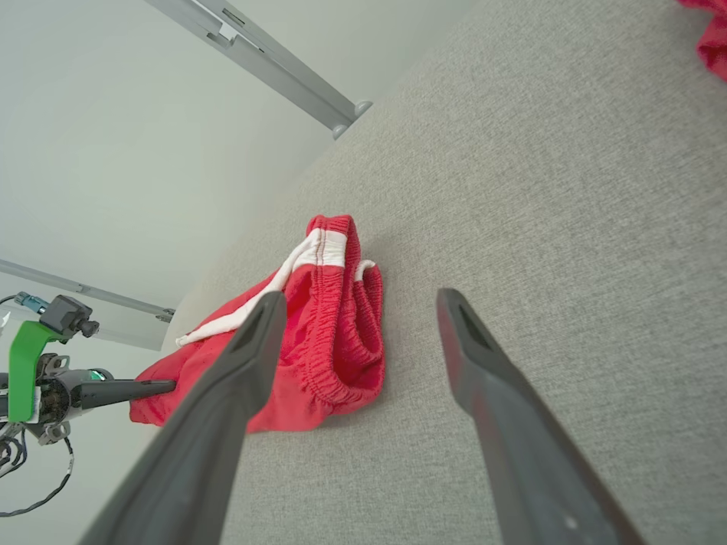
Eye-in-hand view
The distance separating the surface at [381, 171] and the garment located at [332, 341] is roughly 6.4 inches.
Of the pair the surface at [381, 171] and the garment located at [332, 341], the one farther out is the surface at [381, 171].
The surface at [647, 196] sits 6.3 inches from the camera.
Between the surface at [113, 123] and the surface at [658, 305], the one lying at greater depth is the surface at [113, 123].
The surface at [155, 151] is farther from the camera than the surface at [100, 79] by 5.3 inches.
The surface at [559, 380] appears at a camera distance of 6.4 inches.
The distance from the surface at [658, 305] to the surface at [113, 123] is 34.7 inches.
